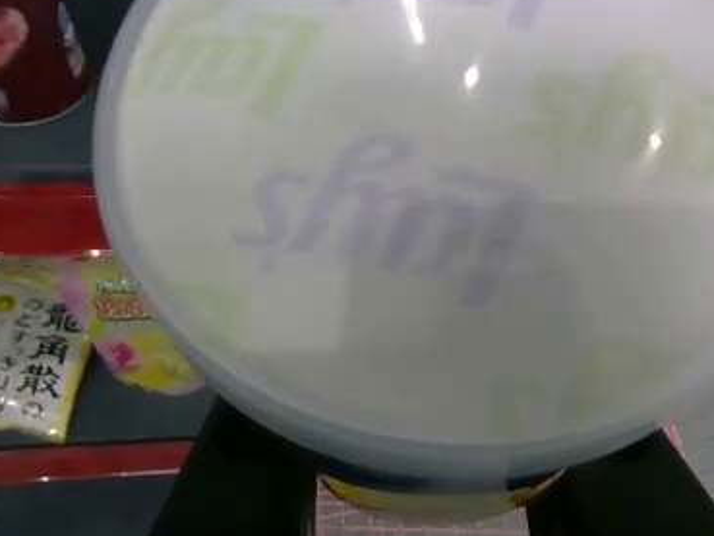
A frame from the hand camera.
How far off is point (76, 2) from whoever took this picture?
Depth: 399 millimeters.
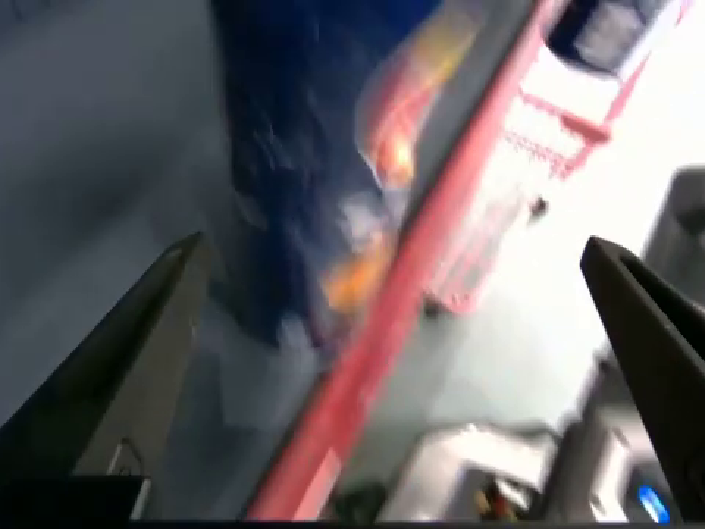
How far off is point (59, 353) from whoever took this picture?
Depth: 231 millimeters.
